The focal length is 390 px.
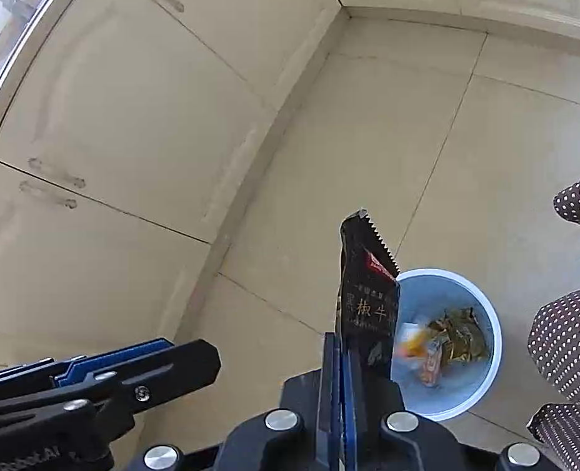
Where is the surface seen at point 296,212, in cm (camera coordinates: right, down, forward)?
(1.7, -6.1, 103.5)

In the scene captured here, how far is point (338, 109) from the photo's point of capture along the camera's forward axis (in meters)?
1.06

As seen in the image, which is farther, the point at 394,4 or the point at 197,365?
the point at 394,4

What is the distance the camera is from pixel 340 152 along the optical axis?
1016 mm

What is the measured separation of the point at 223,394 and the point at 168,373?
3.233 feet

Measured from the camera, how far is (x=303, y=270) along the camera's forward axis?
979 mm

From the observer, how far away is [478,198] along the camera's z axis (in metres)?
0.79

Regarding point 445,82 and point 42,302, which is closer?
point 42,302

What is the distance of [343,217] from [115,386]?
88.5cm

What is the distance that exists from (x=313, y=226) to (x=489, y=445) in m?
0.68

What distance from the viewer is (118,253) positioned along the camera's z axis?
82.2cm

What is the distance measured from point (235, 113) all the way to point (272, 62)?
179 millimetres

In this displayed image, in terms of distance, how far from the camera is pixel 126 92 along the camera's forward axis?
27.55 inches

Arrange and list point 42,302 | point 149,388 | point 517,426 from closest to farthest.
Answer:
point 149,388 < point 517,426 < point 42,302

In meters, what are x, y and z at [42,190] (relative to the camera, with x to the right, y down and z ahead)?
(-0.483, -0.089, 0.633)

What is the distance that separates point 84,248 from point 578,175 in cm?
109.6

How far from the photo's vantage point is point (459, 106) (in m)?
0.87

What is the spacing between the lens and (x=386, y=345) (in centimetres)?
11.9

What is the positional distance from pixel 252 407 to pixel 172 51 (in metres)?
0.89

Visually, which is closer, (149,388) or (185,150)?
(149,388)

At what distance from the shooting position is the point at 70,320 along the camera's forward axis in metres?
0.77

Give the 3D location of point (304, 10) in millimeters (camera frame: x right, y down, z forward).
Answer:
(25, -643, 971)

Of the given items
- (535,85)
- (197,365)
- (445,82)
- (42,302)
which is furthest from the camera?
(445,82)
